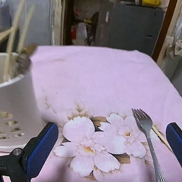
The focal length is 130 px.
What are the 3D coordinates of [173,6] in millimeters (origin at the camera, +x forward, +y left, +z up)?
(608, -509, 550)

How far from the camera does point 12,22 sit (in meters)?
0.587

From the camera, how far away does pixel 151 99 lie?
0.920ft

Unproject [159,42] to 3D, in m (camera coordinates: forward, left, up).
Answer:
(0.823, -0.485, 0.355)

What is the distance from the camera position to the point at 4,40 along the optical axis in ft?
1.642

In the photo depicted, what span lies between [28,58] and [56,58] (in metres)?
0.251

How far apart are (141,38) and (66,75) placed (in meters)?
1.034

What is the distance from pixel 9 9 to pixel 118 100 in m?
0.741

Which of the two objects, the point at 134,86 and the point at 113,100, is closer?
the point at 113,100

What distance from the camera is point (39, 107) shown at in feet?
0.772

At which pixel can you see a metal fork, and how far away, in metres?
(150, 148), 0.187 metres

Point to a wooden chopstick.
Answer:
[161, 137]

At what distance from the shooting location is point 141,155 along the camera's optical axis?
178mm

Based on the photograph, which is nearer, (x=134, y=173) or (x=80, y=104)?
(x=134, y=173)

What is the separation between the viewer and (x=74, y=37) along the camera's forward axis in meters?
1.537

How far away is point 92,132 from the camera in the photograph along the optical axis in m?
0.207

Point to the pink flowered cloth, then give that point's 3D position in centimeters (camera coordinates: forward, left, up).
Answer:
(97, 82), at (30.4, -1.4, 1.9)

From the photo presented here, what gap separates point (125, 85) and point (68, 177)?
234 mm

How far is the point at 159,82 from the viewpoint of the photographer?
33.4 centimetres

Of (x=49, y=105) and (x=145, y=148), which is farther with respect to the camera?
(x=49, y=105)
